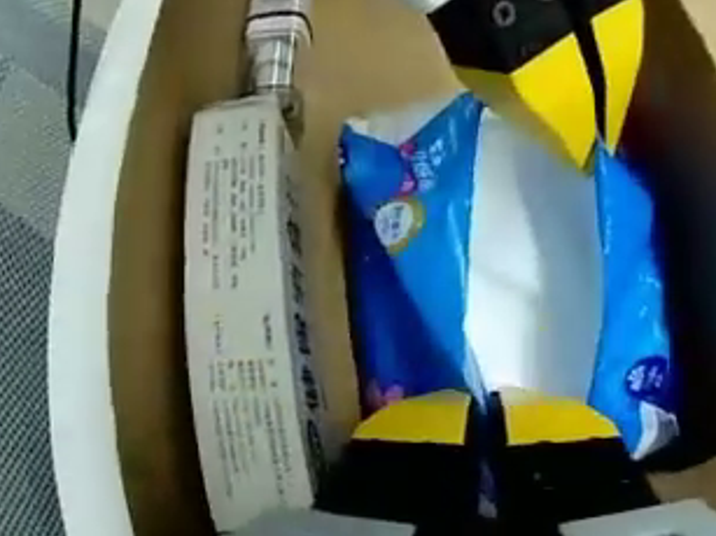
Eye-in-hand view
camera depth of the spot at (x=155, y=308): 11.5cm
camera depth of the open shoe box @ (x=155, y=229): 12.1cm
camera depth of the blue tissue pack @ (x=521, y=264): 13.6cm
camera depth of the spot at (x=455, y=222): 12.6cm
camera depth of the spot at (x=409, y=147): 14.3cm
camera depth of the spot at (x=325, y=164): 19.7cm
